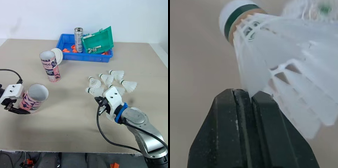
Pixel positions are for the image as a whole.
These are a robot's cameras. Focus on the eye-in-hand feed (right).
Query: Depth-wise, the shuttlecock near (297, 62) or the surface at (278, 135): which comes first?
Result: The surface at (278, 135)
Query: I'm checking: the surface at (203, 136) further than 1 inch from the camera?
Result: Yes
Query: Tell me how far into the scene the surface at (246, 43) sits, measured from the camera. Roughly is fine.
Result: 5 inches
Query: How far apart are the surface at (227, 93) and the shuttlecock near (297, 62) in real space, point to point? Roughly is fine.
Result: 2 inches
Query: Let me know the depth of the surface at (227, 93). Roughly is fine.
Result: 3 inches
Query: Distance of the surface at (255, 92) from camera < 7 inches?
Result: Yes
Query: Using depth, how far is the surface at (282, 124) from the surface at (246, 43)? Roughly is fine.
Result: 2 inches
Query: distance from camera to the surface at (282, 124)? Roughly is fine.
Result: 3 inches
